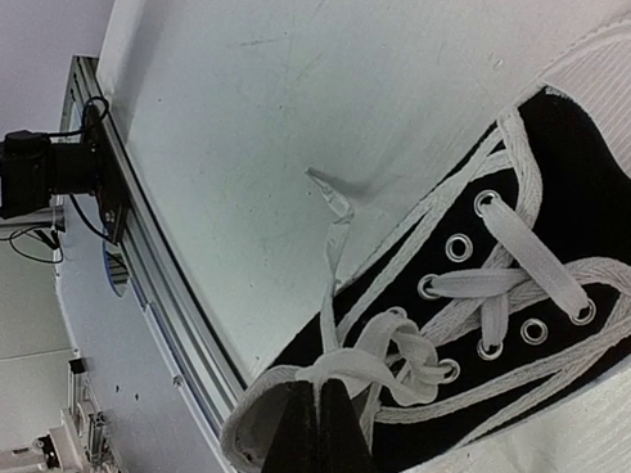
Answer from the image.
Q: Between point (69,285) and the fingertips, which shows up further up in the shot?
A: Point (69,285)
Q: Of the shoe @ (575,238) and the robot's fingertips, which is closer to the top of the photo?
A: The shoe @ (575,238)
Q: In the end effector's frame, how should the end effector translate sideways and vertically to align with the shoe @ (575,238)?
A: Right: 6.9 cm; up: 2.2 cm
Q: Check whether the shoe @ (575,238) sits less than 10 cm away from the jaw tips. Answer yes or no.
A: Yes
